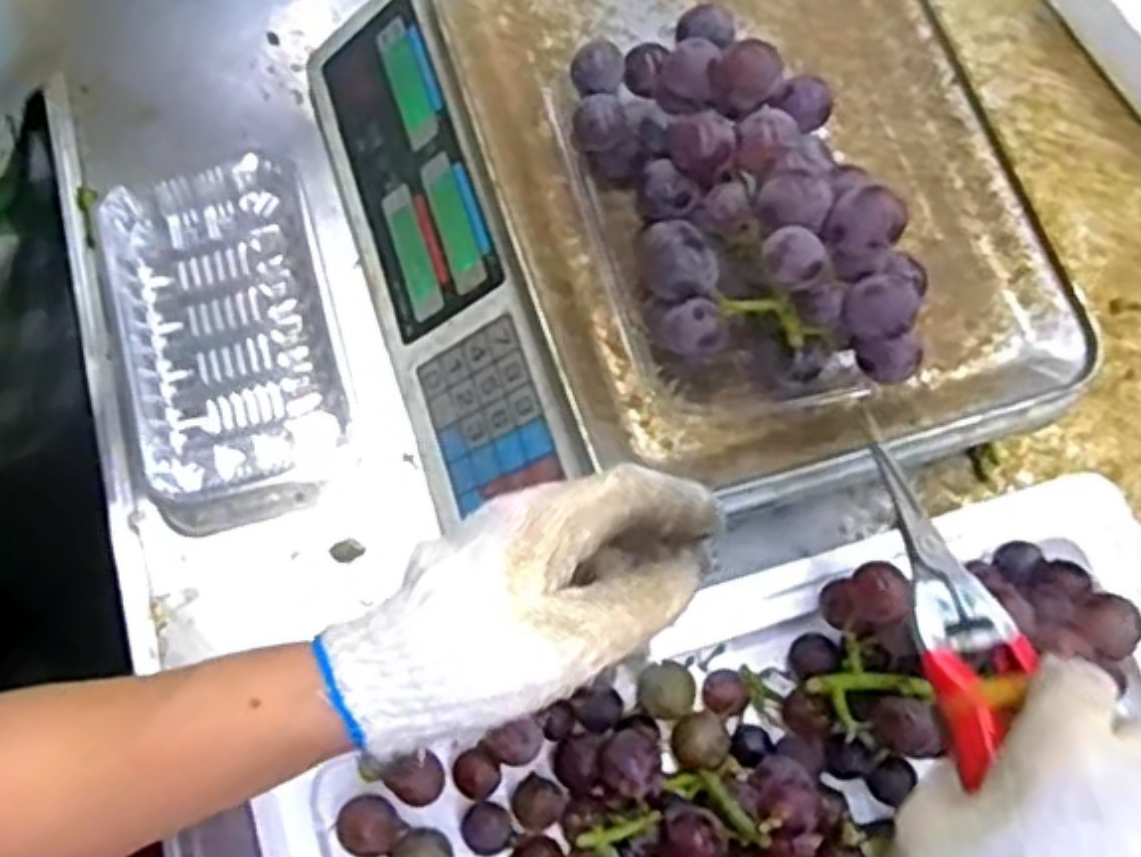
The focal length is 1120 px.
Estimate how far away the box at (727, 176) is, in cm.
48.4
